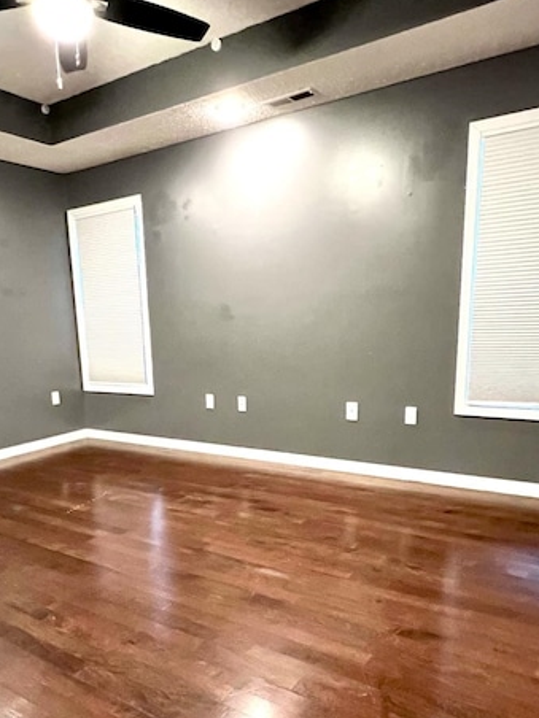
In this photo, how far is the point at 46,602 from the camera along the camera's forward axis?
2.14m

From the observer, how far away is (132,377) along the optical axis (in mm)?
4989

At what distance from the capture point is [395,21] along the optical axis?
301 centimetres

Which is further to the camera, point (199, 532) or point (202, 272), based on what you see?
point (202, 272)

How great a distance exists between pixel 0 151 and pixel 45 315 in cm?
136

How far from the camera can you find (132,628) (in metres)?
1.95

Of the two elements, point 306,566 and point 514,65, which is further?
point 514,65

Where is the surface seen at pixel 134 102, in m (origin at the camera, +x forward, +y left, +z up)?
(3.93, 0.94, 1.69)

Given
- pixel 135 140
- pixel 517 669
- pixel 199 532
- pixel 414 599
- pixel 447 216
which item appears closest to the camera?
pixel 517 669

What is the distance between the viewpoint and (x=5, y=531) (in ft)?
9.57

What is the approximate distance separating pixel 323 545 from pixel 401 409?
52.9 inches

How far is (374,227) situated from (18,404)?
3333 mm

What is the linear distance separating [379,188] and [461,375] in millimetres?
1313

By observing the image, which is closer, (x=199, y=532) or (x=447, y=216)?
(x=199, y=532)

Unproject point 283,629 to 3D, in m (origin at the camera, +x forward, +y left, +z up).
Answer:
(1.95, -0.05, -1.04)

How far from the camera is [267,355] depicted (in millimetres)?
4246

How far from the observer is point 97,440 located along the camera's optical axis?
205 inches

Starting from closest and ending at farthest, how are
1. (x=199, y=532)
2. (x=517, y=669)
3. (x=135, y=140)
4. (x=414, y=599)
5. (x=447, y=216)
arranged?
(x=517, y=669), (x=414, y=599), (x=199, y=532), (x=447, y=216), (x=135, y=140)

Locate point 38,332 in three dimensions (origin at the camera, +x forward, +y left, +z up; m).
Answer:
(4.97, 2.16, 0.21)

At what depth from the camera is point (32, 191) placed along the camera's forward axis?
496 cm

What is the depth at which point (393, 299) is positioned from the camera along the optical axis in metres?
3.76

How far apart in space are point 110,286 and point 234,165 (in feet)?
5.23

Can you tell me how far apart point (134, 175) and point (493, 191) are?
2857 mm
